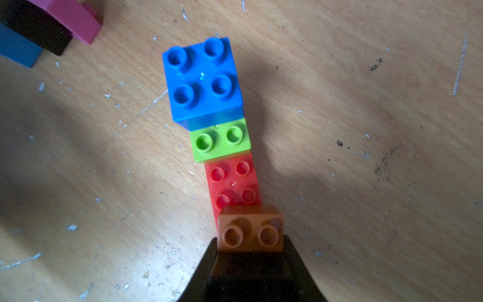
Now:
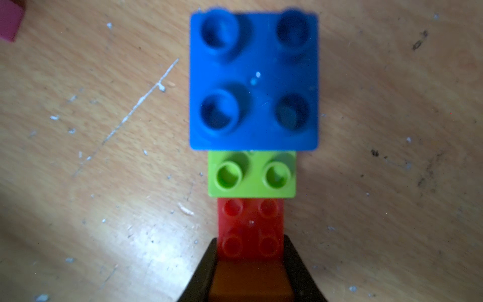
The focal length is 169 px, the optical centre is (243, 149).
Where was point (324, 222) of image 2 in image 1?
[296, 193]
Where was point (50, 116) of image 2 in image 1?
[105, 94]
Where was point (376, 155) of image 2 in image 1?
[341, 145]
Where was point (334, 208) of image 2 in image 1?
[305, 183]
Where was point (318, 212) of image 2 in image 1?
[292, 184]
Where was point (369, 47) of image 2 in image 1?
[337, 66]
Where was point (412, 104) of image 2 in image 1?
[370, 110]
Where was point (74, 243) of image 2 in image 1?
[103, 187]
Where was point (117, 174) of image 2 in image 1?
[143, 139]
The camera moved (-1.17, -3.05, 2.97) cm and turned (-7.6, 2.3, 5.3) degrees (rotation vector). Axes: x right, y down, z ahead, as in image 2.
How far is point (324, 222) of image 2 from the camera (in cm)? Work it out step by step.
Same point in image 1: (296, 193)
Lens distortion: small, but non-square pixels can throw off triangulation
Estimated depth ≈ 10.1 cm
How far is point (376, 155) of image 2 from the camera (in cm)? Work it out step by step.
Same point in image 1: (341, 145)
Lens distortion: small
Without the rotation = (341, 145) rotated by (7.6, -2.3, -5.3) degrees = (332, 114)
Parallax in x = 332 - 376 = -44 px
Pixels from centre = 332 - 243 = 89 px
Depth = (focal length * move right - pixels from centre * move ahead) / parallax = (169 * (-1.17) - 89 * 2.97) / (-44) = (-197.73 - 264.33) / (-44) = -462.06 / (-44) = 10.5 cm
